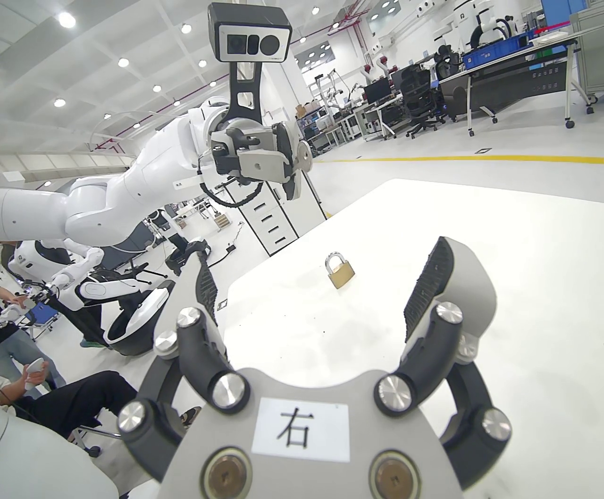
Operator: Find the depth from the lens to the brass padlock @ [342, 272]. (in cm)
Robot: 40.1 cm
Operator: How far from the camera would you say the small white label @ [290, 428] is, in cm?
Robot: 5.0 cm
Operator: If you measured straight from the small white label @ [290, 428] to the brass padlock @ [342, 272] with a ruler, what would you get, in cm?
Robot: 35.9 cm
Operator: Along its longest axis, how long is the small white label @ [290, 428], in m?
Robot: 0.021 m
